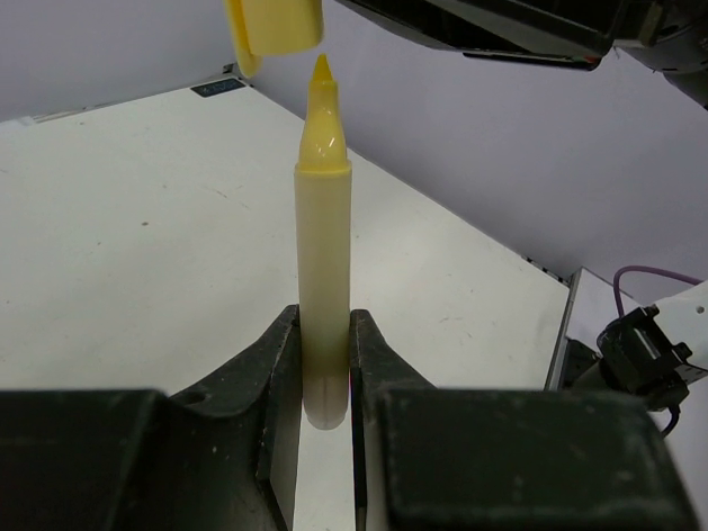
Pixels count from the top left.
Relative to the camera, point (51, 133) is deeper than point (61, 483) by 514 mm.
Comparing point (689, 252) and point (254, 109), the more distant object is point (254, 109).
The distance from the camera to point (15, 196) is 459 mm.
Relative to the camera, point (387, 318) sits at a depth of 523 mm.
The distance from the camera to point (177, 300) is 440 mm.
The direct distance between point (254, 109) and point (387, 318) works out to 454 mm.
